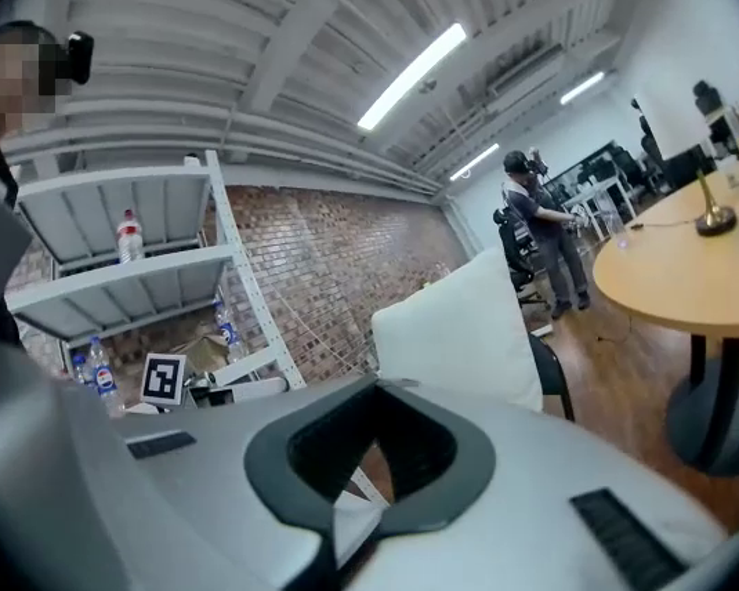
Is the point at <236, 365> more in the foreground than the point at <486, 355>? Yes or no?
No
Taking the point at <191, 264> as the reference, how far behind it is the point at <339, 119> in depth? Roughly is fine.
1309 mm
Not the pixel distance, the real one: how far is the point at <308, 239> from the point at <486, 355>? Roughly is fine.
1765 mm
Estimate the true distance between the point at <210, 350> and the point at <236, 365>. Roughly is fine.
205 mm
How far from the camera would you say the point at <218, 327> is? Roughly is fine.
1141 mm
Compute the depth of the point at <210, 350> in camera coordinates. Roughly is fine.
714 mm
